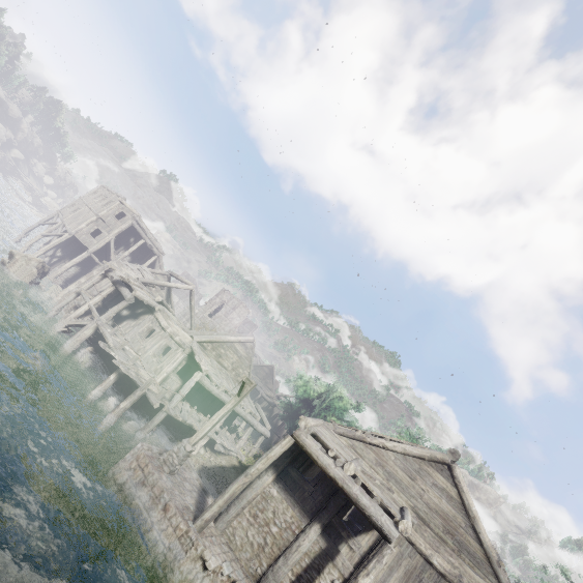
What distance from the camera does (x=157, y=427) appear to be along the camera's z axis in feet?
63.5

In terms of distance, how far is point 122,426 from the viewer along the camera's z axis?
16.7m

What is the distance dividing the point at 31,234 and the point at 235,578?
4543 centimetres

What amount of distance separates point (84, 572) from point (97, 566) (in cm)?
53

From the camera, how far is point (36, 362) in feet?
48.5

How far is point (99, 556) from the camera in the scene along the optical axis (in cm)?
885

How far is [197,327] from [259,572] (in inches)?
1226

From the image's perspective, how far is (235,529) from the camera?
12961 mm

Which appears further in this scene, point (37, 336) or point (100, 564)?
point (37, 336)

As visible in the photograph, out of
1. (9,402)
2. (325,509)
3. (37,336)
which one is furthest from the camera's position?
(37,336)

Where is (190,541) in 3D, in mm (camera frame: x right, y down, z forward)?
(-3329, 8148, 10617)

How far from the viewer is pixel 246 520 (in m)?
13.1

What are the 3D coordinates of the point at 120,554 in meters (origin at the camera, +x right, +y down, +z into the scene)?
(-5.08, 7.81, 9.57)

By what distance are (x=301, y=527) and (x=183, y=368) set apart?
14.3 metres

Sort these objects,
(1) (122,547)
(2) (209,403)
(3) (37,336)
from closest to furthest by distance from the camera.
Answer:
(1) (122,547), (3) (37,336), (2) (209,403)

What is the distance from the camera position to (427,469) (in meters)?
13.1

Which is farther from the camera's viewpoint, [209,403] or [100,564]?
[209,403]

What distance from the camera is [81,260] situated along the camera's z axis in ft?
101

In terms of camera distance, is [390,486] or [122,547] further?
[390,486]

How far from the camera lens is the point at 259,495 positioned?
13.6m

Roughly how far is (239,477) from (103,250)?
30327 mm

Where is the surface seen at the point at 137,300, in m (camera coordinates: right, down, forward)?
(-11.29, 0.72, 23.69)

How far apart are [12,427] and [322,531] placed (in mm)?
11320
